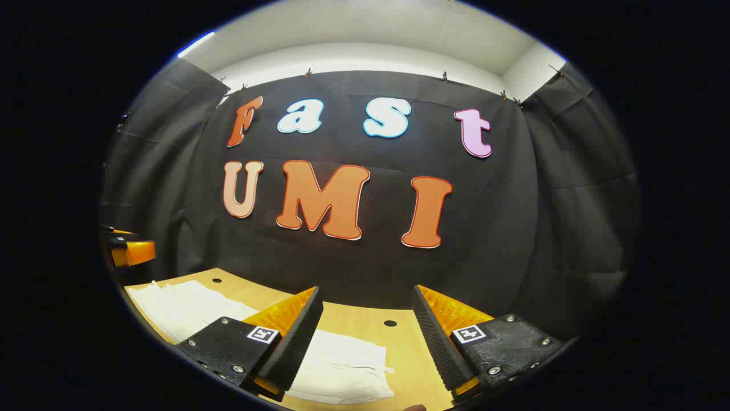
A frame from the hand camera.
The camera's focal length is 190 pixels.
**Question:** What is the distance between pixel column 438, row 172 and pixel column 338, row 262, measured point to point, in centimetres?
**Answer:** 56.9 centimetres

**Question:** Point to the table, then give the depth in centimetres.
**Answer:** column 400, row 343, 44.5 centimetres

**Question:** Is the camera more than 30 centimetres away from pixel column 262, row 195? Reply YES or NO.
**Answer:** YES

